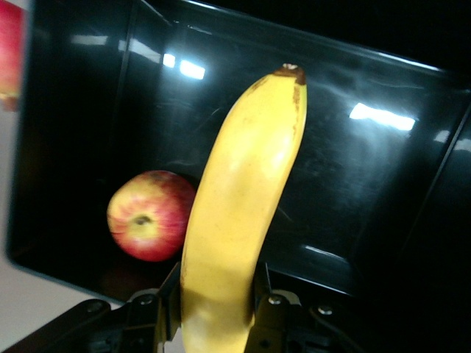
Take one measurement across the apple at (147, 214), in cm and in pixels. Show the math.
Physical size ≈ 7.4 cm
Edges: (137, 258), (158, 170)
Apparent size = √((158 − 137)² + (258 − 170)²) = 90 px
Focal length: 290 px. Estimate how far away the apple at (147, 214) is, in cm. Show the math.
Depth = focal length × physical size / apparent size = 290 × 7.4 / 90 = 23.8 cm
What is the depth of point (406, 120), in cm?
23.9
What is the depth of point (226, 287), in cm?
12.5
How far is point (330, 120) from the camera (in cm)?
24.6
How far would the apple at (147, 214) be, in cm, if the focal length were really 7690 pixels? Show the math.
Depth = focal length × physical size / apparent size = 7690 × 7.4 / 90 = 632.3 cm
